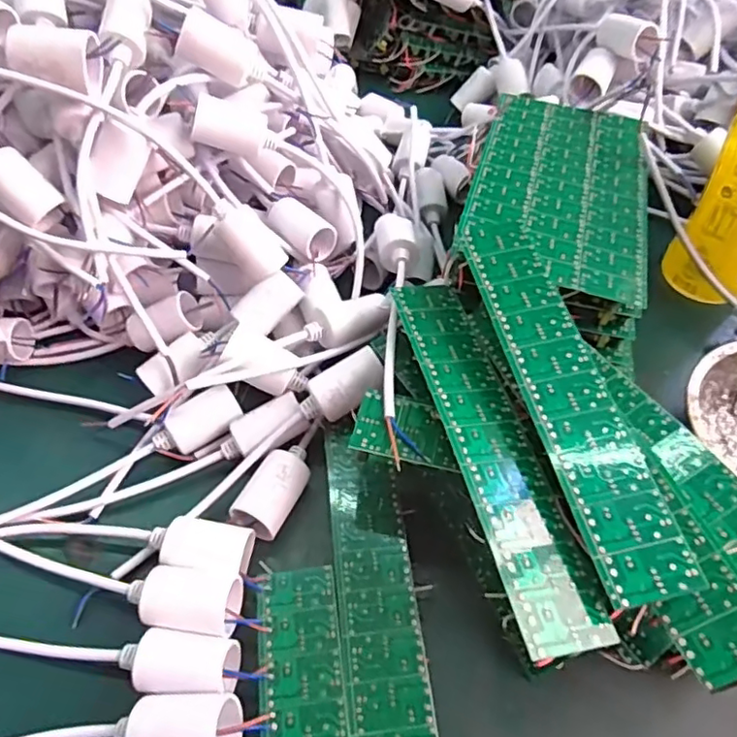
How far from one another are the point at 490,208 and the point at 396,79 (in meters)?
0.352

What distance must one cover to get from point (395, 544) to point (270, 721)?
0.099 metres

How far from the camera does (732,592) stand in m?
0.235

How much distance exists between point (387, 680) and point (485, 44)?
0.614m

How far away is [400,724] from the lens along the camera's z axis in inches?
10.30

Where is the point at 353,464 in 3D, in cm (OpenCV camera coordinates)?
(-0.9, 5.5, 33.7)

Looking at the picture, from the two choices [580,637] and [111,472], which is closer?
[580,637]

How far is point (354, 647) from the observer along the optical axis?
0.924ft

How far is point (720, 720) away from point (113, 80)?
468 millimetres

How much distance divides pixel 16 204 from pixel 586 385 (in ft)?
1.076

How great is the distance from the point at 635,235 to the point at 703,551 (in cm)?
19.7

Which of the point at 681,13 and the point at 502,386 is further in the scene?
the point at 681,13

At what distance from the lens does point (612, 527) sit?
0.786ft

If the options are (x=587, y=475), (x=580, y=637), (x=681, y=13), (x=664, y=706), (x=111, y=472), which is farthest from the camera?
(x=681, y=13)

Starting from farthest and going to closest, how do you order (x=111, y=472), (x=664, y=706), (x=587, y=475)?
(x=111, y=472) → (x=664, y=706) → (x=587, y=475)

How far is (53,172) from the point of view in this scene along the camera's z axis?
36.3cm

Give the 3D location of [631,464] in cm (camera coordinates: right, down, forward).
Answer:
(11.4, 4.1, 25.4)

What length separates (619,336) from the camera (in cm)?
35.1

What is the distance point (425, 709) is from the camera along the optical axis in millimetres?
265

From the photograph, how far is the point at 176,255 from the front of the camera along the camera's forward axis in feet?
1.206

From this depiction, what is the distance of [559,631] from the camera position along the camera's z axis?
0.724ft

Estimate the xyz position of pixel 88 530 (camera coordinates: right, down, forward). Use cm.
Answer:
(-15.8, 9.2, 33.0)

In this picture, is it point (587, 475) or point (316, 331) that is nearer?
point (587, 475)
